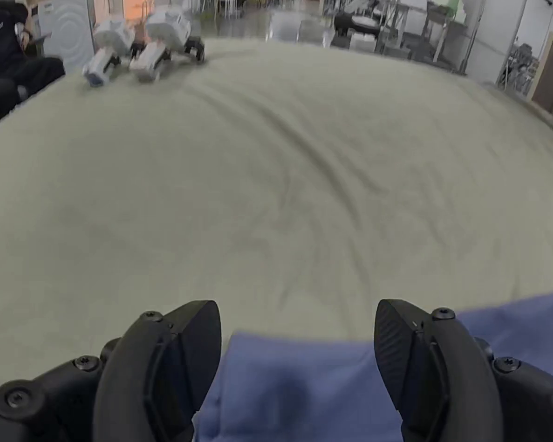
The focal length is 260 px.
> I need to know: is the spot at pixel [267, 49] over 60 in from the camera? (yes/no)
no
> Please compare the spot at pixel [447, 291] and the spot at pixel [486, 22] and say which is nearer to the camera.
the spot at pixel [447, 291]
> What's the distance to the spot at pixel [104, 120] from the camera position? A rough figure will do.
~16 in
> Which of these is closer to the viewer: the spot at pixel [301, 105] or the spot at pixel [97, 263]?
the spot at pixel [97, 263]
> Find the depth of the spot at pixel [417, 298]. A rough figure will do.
~9 in
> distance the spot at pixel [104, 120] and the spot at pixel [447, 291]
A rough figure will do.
~24 in
